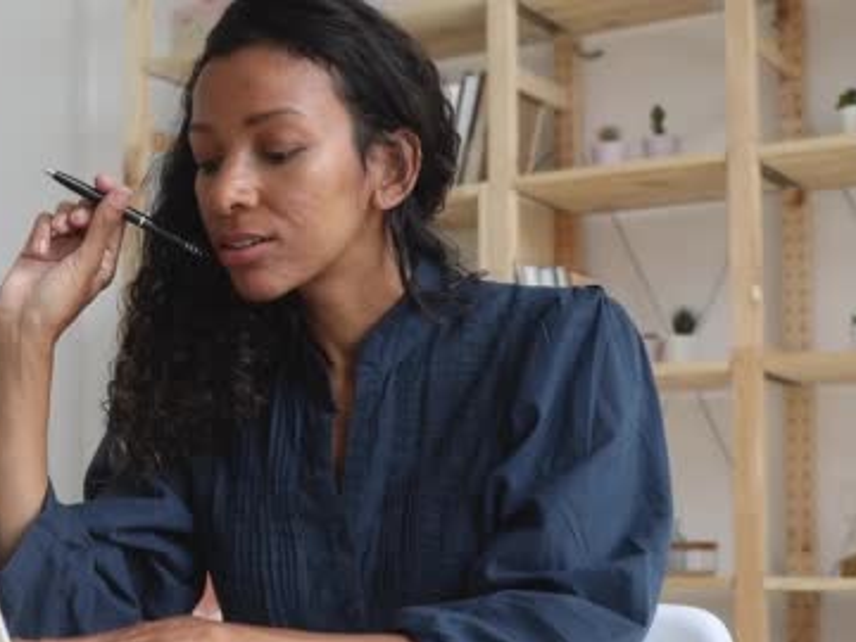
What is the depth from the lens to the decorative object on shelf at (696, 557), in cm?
307.6
